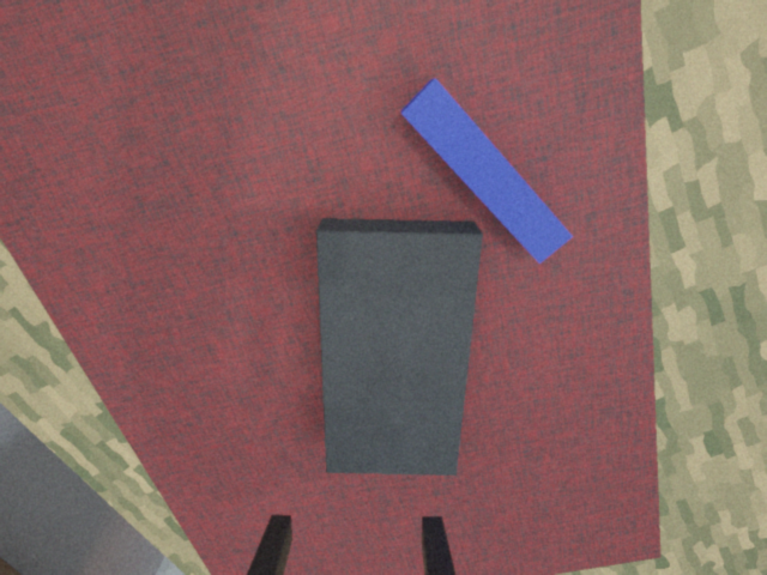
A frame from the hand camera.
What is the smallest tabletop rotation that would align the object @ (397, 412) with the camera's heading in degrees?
0
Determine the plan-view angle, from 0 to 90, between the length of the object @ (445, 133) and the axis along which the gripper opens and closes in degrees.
45
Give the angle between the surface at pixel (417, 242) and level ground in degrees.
0
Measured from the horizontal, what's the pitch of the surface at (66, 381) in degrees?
0
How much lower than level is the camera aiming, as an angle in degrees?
66
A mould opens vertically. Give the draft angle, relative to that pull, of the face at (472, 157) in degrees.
90
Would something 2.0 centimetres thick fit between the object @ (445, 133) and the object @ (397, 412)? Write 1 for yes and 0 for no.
0
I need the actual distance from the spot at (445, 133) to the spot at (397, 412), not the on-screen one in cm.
17.0
